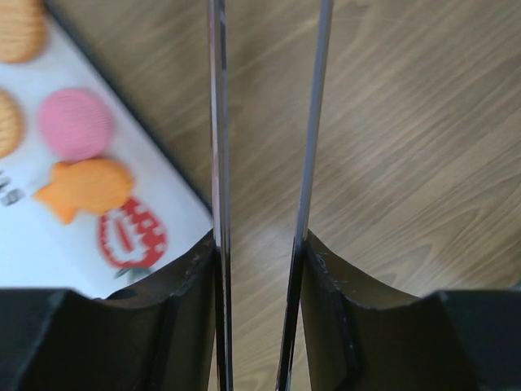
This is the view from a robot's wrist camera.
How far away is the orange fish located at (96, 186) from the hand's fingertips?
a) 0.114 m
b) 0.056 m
a
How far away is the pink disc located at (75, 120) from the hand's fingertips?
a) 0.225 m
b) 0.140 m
b
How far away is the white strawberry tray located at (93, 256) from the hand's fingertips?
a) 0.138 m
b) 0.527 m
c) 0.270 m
a
